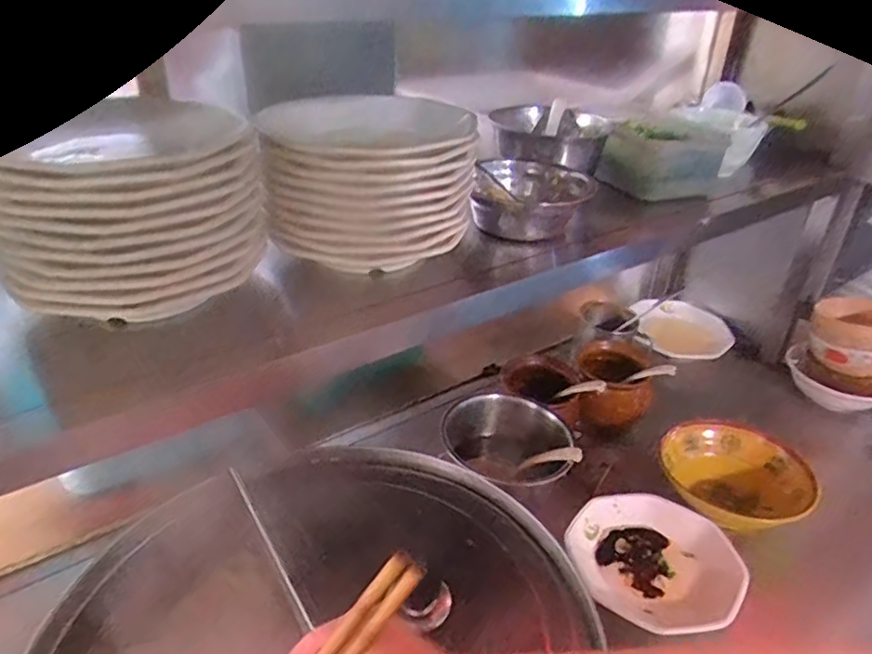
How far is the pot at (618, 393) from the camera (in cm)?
88.1
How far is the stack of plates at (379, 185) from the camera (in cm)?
53.1
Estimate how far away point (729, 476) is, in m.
0.72
